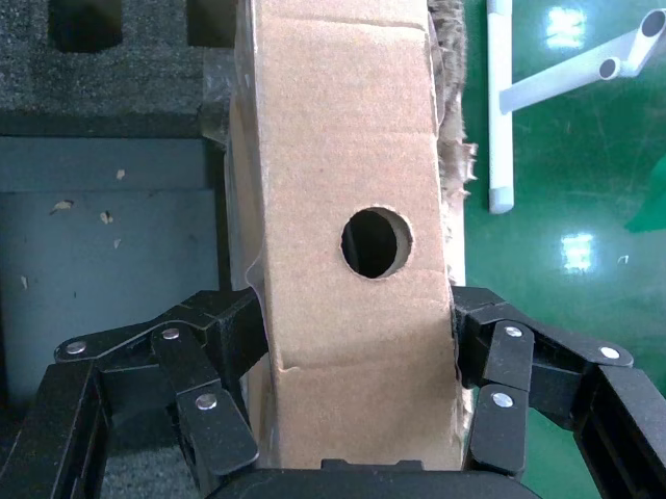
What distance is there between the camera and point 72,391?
0.288ft

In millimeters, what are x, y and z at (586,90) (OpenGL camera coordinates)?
(686, 430, -1241)

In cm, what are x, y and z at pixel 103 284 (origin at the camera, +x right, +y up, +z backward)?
(-18.9, -2.9, -36.8)

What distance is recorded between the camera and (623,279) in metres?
1.343

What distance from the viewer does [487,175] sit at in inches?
46.03

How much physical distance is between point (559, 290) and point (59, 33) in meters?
1.305

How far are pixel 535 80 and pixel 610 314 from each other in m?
0.772

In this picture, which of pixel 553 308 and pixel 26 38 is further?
pixel 553 308

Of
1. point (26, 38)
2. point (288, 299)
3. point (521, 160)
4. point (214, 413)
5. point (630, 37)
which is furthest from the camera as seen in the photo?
point (521, 160)

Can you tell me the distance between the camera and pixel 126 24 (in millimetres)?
269

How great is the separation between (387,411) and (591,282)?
1.388 m

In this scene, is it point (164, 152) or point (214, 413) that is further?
point (164, 152)

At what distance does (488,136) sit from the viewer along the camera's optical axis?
1.155 m

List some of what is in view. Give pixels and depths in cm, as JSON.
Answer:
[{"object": "box", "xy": [347, 157], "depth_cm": 12.5}]

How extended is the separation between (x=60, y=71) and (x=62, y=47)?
0.067ft

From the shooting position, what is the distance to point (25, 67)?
0.849 feet

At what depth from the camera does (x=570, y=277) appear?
128.3cm

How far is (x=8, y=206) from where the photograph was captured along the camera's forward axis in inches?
13.52
